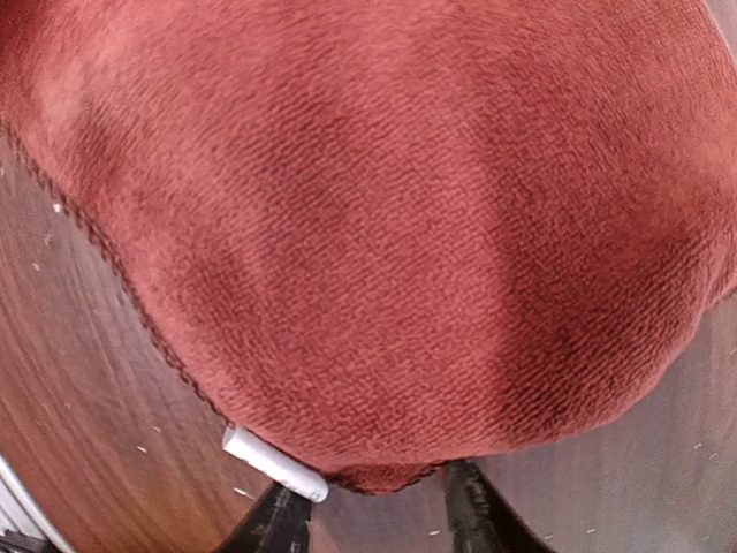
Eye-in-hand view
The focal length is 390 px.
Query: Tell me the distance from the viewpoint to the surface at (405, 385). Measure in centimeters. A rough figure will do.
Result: Around 8 centimeters.
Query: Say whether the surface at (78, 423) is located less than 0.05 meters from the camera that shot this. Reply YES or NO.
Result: NO.
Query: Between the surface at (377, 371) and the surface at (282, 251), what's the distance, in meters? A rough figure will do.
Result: Around 0.03 meters.
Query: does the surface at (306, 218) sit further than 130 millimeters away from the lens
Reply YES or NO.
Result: NO.
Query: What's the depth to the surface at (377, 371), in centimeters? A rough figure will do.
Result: Around 8 centimeters.
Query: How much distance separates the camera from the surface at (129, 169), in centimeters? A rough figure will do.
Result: Around 7 centimeters.
